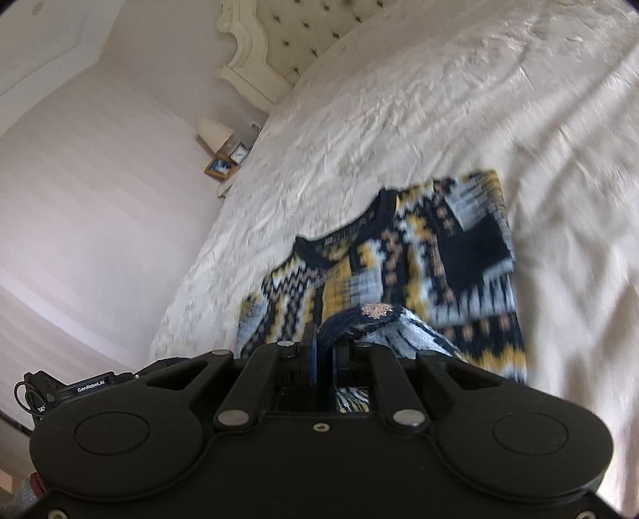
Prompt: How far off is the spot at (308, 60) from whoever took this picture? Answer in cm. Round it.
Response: 146 centimeters

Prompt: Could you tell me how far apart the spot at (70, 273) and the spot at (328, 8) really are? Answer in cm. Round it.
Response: 190 centimeters

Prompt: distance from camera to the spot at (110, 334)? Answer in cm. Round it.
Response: 115 centimeters

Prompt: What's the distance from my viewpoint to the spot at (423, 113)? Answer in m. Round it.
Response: 0.48 meters

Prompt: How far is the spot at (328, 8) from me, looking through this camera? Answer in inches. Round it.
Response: 46 inches

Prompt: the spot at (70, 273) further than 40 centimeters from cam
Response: Yes

